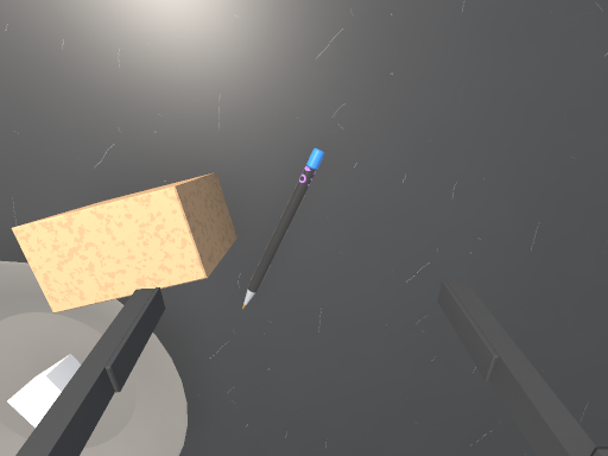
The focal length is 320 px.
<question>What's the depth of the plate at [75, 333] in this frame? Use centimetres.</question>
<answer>26.7</answer>
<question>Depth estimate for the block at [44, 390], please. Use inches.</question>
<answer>9.8</answer>
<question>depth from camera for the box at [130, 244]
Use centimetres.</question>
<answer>17.0</answer>
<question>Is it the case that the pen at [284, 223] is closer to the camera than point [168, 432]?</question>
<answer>Yes.</answer>
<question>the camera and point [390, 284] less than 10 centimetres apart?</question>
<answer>No.</answer>
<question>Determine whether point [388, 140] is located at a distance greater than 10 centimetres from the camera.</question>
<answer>Yes.</answer>
